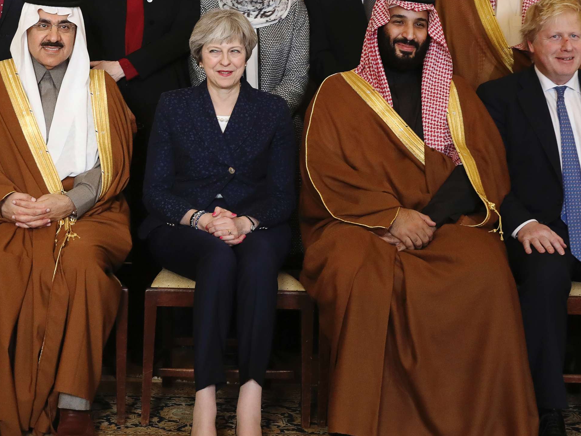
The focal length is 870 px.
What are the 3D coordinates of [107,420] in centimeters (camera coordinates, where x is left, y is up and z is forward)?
(69, -77, 333)

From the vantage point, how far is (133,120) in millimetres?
3858

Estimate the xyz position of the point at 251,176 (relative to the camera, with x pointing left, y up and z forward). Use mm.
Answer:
(156, 166, 3536)

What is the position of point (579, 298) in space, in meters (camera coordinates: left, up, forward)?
(-1.09, -0.30, 3.28)

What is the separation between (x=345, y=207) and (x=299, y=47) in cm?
104

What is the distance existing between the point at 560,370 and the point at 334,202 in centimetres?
105

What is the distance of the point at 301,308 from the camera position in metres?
3.34

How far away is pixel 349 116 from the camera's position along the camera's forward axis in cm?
359

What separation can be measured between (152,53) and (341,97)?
96 cm

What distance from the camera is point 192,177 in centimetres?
351

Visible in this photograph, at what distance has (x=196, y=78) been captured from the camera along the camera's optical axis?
402cm

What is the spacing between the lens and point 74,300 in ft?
10.3

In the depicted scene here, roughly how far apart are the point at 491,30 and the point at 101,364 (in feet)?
7.70

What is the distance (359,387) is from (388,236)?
24.4 inches

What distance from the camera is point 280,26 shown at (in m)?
4.12

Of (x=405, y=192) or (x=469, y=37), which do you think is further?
(x=469, y=37)

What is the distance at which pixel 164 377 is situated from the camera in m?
3.62

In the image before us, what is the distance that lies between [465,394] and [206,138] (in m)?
1.40

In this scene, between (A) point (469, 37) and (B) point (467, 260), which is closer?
(B) point (467, 260)

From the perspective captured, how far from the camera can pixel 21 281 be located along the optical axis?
10.4 feet
